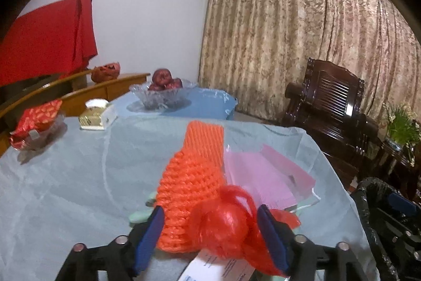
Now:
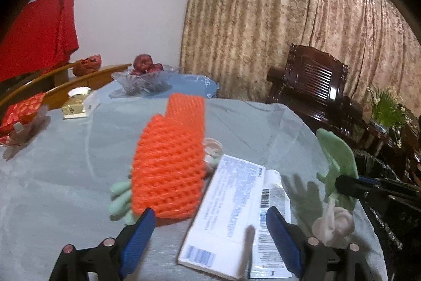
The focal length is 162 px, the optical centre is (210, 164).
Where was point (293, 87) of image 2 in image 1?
[310, 103]
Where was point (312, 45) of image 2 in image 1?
[330, 59]
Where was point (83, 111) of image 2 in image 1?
[100, 124]
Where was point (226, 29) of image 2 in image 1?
[244, 41]
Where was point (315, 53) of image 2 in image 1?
[332, 68]
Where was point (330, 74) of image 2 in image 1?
[347, 89]
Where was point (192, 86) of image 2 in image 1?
[211, 103]
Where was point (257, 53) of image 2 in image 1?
[276, 67]
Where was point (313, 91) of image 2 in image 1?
[330, 107]
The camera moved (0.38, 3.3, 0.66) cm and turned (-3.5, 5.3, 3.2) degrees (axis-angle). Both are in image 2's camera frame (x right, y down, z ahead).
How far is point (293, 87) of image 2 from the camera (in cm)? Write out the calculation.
Match in image 1: (310, 103)
Lens distortion: too large to triangulate
Depth: about 140.1 cm
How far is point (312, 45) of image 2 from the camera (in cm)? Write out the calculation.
Match in image 1: (330, 59)
Lens distortion: too large to triangulate
Depth: about 115.0 cm
